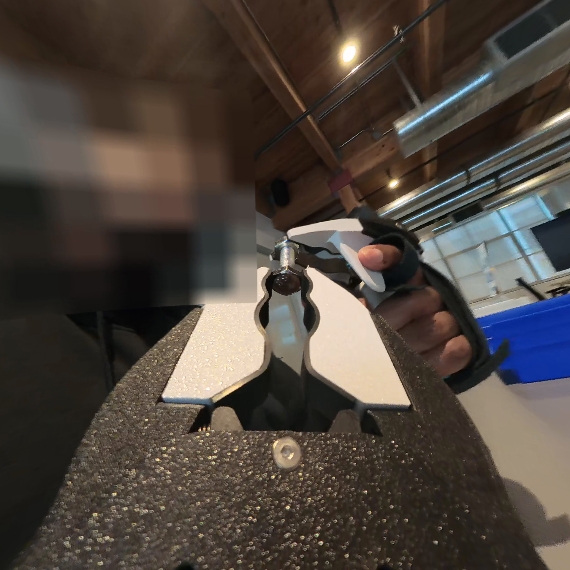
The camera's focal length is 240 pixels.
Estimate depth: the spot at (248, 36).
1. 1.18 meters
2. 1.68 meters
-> 2
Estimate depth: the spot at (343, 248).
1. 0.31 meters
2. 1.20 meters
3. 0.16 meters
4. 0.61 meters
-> 3
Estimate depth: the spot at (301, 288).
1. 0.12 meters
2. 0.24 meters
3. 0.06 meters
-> 1
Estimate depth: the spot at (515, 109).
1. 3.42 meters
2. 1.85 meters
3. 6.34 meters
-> 1
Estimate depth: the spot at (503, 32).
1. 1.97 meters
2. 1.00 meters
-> 1
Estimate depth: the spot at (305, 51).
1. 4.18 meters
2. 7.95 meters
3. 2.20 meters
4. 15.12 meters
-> 3
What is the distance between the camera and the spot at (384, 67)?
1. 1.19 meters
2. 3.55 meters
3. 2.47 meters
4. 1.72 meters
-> 3
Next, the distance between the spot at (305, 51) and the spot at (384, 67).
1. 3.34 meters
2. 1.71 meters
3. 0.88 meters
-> 3
